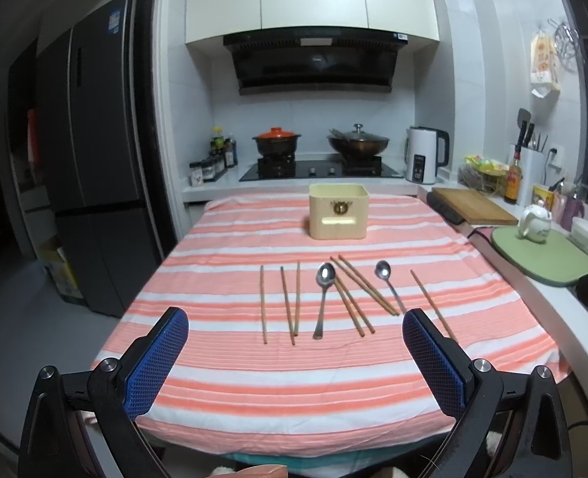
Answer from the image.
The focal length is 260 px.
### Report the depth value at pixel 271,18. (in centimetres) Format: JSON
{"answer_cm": 85.6}

